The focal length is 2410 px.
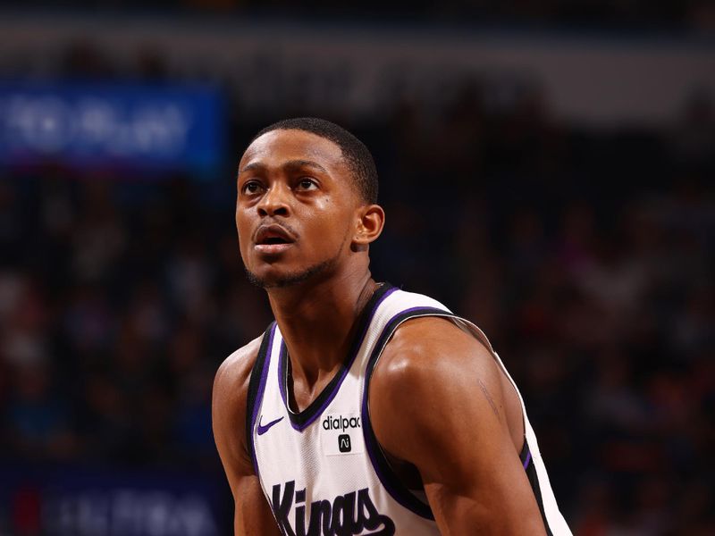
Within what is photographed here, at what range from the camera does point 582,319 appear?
18812 mm

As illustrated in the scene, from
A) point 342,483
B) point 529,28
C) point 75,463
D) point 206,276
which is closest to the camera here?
point 342,483

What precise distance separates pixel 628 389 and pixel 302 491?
11895mm

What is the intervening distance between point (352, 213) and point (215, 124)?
42.1 ft

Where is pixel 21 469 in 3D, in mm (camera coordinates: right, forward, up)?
(-2266, 16250, -1361)

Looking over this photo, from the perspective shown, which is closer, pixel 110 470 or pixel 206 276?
pixel 110 470

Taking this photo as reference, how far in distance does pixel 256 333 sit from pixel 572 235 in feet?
11.0

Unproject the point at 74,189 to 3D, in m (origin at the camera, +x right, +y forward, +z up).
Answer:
(-2.42, 20.55, 0.67)

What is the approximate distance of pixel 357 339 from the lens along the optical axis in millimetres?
6262

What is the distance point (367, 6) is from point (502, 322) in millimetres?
5493

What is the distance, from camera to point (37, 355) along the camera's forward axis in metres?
17.7

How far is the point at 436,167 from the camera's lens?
2159cm

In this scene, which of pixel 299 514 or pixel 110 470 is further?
pixel 110 470

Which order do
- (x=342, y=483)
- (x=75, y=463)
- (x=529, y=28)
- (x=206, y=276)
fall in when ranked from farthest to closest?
(x=529, y=28) → (x=206, y=276) → (x=75, y=463) → (x=342, y=483)

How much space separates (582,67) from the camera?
23094 millimetres

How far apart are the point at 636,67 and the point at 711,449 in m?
6.91

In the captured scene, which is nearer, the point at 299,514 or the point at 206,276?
the point at 299,514

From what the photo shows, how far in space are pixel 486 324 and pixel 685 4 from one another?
250 inches

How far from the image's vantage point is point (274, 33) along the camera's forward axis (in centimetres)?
2234

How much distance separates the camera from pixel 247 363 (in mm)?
7074

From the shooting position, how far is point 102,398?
56.1 feet

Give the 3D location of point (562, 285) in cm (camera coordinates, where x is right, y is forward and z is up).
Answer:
(164, 1919, -14)

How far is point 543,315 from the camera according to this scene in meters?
18.5
